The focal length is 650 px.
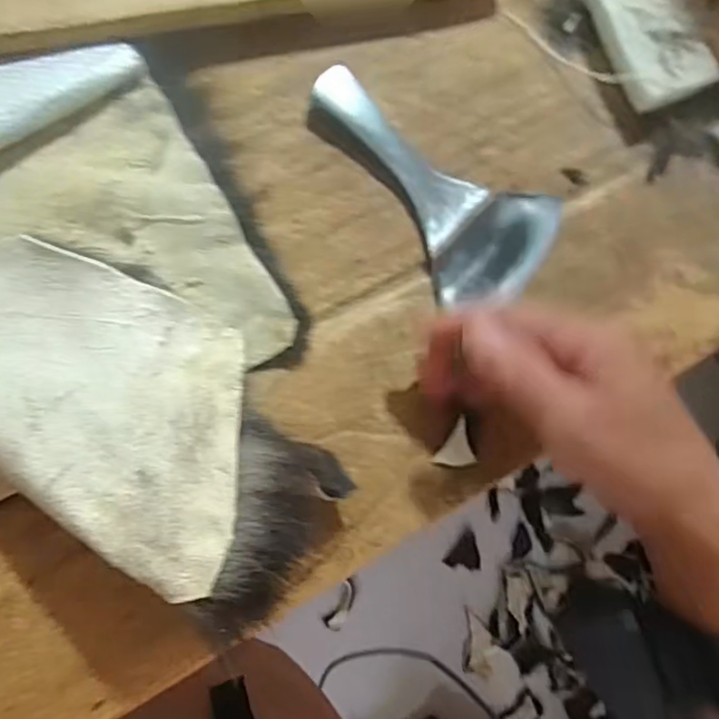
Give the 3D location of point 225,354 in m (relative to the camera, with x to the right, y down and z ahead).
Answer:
(-0.060, -0.001, 0.282)

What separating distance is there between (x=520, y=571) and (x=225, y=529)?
48.48 inches

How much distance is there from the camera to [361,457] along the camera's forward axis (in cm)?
30.6

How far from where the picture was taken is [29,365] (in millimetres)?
253

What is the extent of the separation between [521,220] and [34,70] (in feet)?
0.80

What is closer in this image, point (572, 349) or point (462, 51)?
point (572, 349)

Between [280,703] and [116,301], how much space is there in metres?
0.41

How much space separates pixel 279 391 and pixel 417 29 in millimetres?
204

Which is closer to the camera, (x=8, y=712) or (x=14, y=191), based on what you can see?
(x=8, y=712)

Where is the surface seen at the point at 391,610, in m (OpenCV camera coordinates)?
(0.056, 0.495, 1.259)

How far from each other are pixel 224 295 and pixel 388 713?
1.16m

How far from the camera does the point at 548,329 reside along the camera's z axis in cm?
27.6

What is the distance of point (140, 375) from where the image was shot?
26.9 cm

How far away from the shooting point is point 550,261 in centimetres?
36.2

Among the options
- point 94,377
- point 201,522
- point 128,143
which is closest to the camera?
point 201,522

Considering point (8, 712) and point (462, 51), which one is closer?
point (8, 712)

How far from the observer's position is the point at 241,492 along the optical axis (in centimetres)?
24.3

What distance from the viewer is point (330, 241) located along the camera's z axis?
0.33 meters

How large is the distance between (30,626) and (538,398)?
228 mm

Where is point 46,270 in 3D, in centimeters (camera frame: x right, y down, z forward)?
(-13.7, -3.9, 26.9)

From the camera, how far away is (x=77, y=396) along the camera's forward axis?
0.837 ft

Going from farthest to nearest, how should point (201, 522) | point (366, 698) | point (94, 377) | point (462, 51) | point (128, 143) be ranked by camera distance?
1. point (366, 698)
2. point (462, 51)
3. point (128, 143)
4. point (94, 377)
5. point (201, 522)

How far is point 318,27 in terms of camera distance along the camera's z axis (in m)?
0.34
